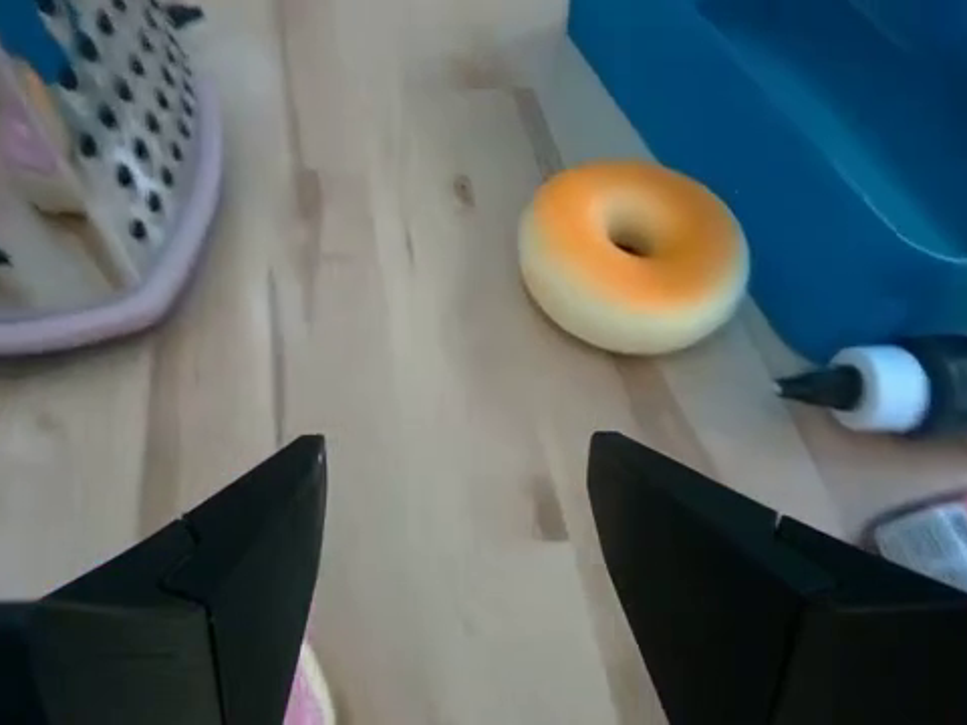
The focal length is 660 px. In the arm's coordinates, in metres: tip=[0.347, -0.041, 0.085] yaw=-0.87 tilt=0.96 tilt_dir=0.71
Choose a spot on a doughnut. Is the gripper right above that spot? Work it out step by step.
Doughnut: at (635, 250)
Spot straight below the gripper: (453, 613)
Gap right in the image ~ 0.071 m
Gap up in the image ~ 0.123 m
Image right, in the arm's axes = (cos(yaw), sin(yaw)) = (cos(-0.87), sin(-0.87)) = (0.645, -0.764)
Image up, in the arm's axes = (-sin(yaw), cos(yaw)) = (0.764, 0.645)
Move = gap right * image right + gap up * image up = 0.071 * (0.645, -0.764) + 0.123 * (0.764, 0.645) = (0.140, 0.025) m
Goal = tip + move = (0.347, -0.041) + (0.140, 0.025) = (0.487, -0.016) m
Distance to move = sqrt(0.140**2 + 0.025**2) = 0.142 m
Lined up (within 0.02 m)? 0.142 >= 0.02, so no
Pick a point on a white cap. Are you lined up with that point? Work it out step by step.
White cap: at (889, 411)
Spot straight below the gripper: (453, 613)
Gap right in the image ~ 0.139 m
Gap up in the image ~ 0.056 m
Image right, in the arm's axes = (cos(yaw), sin(yaw)) = (cos(-0.87), sin(-0.87)) = (0.645, -0.764)
Image up, in the arm's axes = (-sin(yaw), cos(yaw)) = (0.764, 0.645)
Move = gap right * image right + gap up * image up = 0.139 * (0.645, -0.764) + 0.056 * (0.764, 0.645) = (0.132, -0.070) m
Goal = tip + move = (0.347, -0.041) + (0.132, -0.070) = (0.479, -0.111) m
Distance to move = sqrt(0.132**2 + (-0.070)**2) = 0.149 m
Lined up (within 0.02 m)? 0.149 >= 0.02, so no
